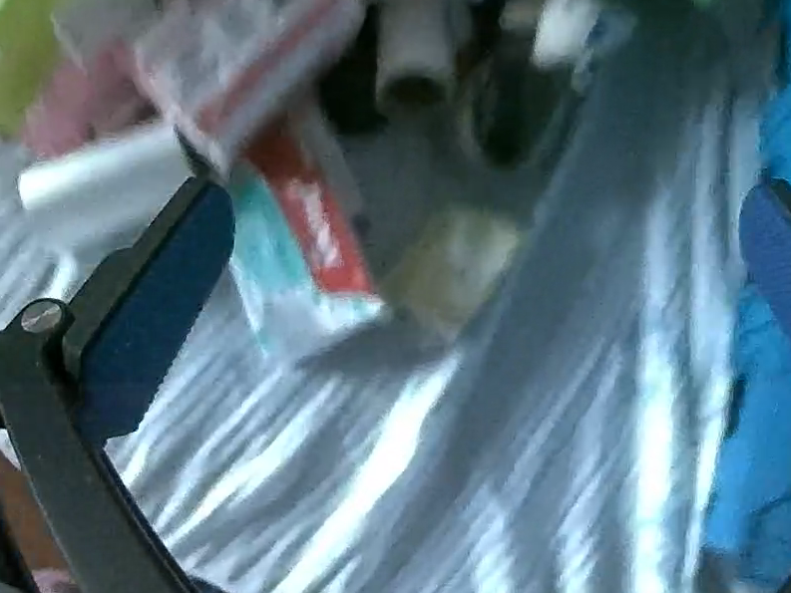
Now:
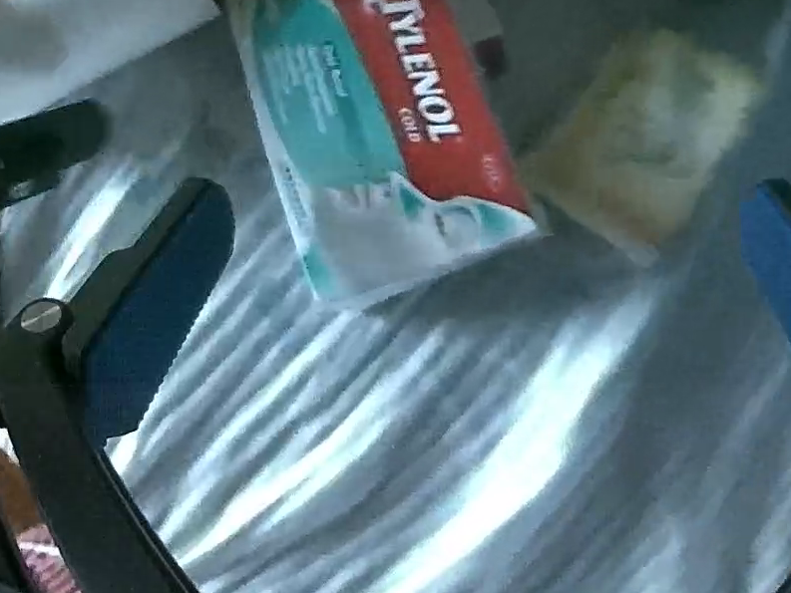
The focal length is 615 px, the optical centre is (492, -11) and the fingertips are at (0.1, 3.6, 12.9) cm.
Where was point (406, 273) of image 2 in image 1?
[315, 340]
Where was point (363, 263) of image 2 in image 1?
[291, 332]
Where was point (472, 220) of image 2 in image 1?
[351, 309]
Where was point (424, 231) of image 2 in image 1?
[324, 316]
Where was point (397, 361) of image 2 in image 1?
[311, 396]
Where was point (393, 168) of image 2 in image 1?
[306, 282]
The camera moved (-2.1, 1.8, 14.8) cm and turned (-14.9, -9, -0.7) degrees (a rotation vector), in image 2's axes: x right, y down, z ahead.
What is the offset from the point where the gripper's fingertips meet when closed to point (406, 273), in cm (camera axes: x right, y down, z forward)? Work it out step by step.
Same point in image 1: (315, 340)
Lens distortion: too large to triangulate
Depth ≈ 16.2 cm
Right of the camera ≈ -2.5 cm
Down from the camera ≈ 8.2 cm
Offset = (right, down, depth) − fingertips = (-2.5, 8.2, 16.2) − (0.1, 3.6, 12.9) = (-2.6, 4.6, 3.3) cm
Would the fingertips close on that exact spot? no
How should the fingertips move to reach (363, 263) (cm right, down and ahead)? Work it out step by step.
Same point in image 1: (291, 332)
Lens distortion: too large to triangulate
Depth ≈ 16.3 cm
Right of the camera ≈ -3.7 cm
Down from the camera ≈ 8.0 cm
Offset = (right, down, depth) − fingertips = (-3.7, 8.0, 16.3) − (0.1, 3.6, 12.9) = (-3.8, 4.4, 3.4) cm
Would the fingertips close on that exact spot? no
